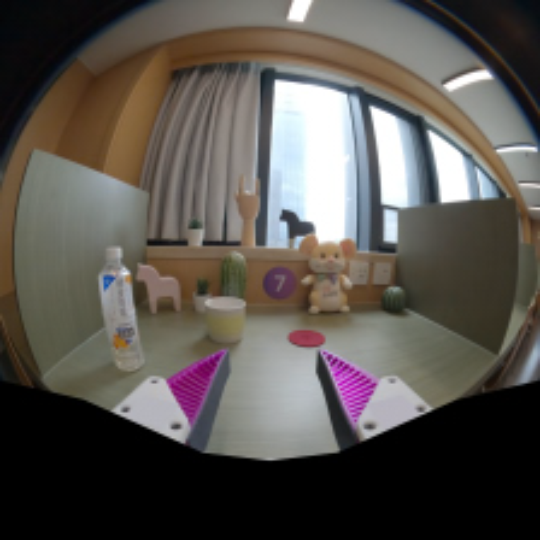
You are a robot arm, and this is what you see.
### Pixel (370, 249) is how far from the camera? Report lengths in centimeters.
about 129.2 cm

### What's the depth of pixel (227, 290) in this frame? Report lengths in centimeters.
about 64.5 cm

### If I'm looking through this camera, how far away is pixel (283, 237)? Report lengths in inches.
about 51.9 in

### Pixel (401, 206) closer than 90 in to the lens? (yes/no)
yes

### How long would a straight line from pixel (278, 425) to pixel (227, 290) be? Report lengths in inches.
about 18.6 in

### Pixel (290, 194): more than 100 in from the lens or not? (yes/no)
no

